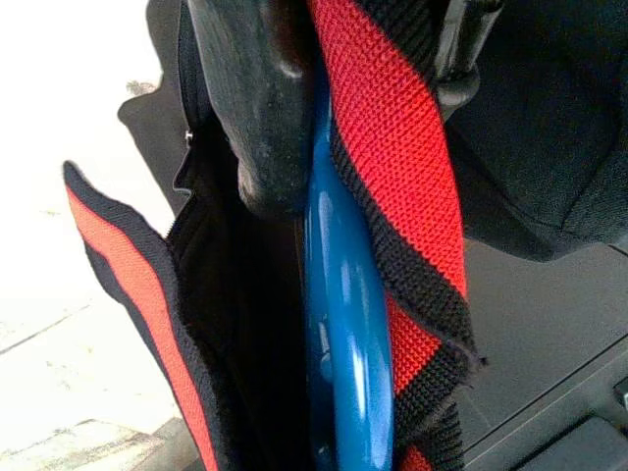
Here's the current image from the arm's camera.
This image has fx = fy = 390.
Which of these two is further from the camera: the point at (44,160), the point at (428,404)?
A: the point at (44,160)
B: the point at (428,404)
A
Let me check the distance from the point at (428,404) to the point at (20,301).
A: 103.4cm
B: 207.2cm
A
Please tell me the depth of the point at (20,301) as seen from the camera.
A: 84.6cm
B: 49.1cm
A
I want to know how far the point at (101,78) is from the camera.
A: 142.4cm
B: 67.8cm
B
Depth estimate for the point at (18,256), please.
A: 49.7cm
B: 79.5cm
B
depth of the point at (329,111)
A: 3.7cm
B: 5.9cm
B
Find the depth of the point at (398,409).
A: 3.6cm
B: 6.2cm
B
